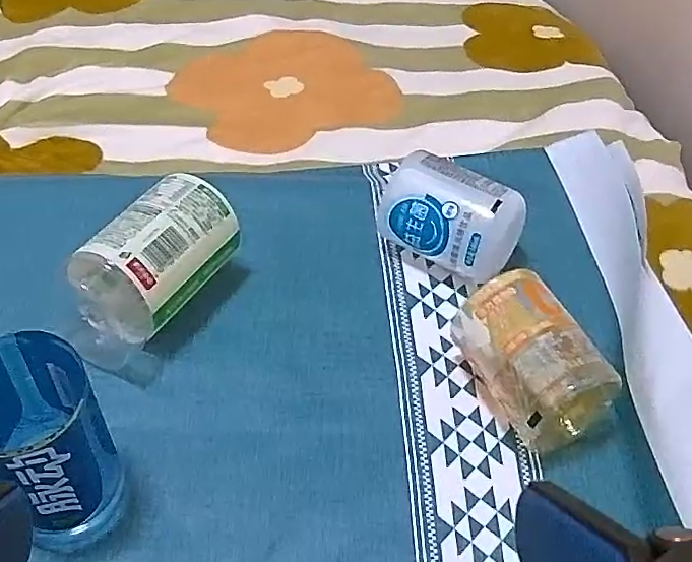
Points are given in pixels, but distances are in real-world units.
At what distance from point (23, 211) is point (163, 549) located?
0.266 meters

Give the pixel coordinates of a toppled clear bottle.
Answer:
(155, 264)

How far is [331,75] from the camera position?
0.941 m

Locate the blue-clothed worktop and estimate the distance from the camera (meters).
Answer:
(257,396), 0.387 meters

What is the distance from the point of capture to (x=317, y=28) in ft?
3.347

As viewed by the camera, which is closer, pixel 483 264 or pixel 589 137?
pixel 483 264

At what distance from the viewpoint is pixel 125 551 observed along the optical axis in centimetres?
31.9

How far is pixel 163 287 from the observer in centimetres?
37.0

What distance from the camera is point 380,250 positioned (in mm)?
471

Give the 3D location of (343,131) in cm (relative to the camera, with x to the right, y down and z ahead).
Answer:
(-0.1, -17.1, 85.7)

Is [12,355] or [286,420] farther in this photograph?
[286,420]

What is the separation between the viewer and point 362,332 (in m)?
0.423

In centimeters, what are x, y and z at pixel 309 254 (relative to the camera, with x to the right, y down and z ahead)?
(-2.2, -1.6, 46.3)

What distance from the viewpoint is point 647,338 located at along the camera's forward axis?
0.372m

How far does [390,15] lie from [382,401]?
2.672 feet

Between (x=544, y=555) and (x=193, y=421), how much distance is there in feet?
0.909

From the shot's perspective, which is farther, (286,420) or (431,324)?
(431,324)

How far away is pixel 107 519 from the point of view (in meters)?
0.313

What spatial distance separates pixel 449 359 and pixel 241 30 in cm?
73.4
